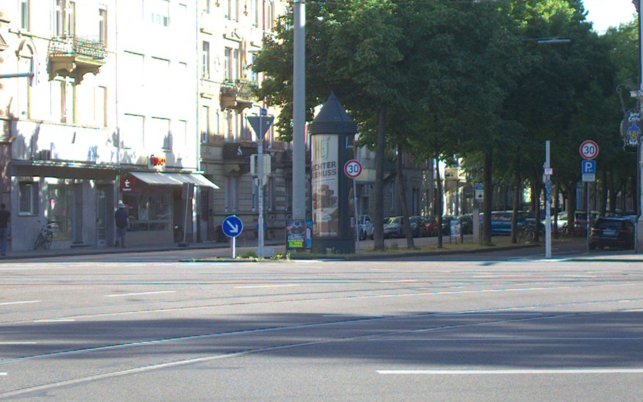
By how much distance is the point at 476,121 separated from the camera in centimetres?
7847

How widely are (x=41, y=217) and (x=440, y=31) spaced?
63.1 ft

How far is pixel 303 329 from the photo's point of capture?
2016 cm

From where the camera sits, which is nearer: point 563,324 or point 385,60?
point 563,324

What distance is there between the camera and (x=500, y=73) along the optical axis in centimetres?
7310

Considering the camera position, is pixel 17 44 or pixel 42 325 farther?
pixel 17 44

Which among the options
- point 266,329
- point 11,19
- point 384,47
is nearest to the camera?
point 266,329

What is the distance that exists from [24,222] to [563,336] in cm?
5216

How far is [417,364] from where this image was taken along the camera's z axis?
16502 mm

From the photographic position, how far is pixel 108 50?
262ft

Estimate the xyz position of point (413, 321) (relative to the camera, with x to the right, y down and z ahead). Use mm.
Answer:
(1040, 1350, 21311)

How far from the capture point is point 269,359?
16635 millimetres

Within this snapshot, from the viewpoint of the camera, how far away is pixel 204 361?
16.3 metres

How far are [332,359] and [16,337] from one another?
3.77 m

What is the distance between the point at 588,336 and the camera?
63.7 ft

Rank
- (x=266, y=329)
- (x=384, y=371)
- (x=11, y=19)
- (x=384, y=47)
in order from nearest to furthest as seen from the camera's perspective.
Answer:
1. (x=384, y=371)
2. (x=266, y=329)
3. (x=384, y=47)
4. (x=11, y=19)

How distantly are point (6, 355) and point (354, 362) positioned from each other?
10.3ft

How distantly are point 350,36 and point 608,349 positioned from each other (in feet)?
158

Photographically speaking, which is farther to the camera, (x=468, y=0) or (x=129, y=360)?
(x=468, y=0)

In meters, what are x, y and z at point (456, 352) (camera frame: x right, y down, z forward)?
(1.25, 1.39, 17.53)

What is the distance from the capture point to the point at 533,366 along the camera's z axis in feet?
53.5

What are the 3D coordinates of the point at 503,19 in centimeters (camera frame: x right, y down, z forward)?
(659, -654, 6876)

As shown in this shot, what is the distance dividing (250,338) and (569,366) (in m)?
3.92
